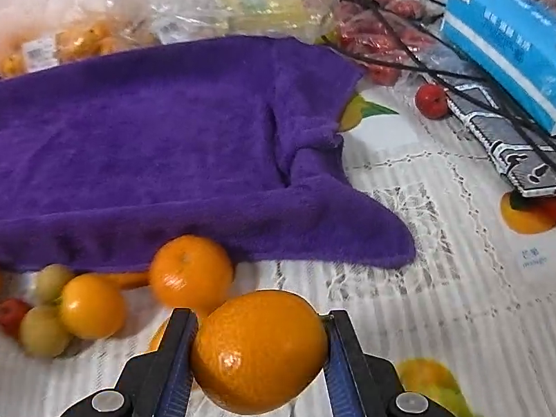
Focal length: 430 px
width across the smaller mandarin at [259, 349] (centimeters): 3.6
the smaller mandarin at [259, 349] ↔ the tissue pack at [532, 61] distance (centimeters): 29.3
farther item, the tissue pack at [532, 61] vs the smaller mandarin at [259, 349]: tissue pack
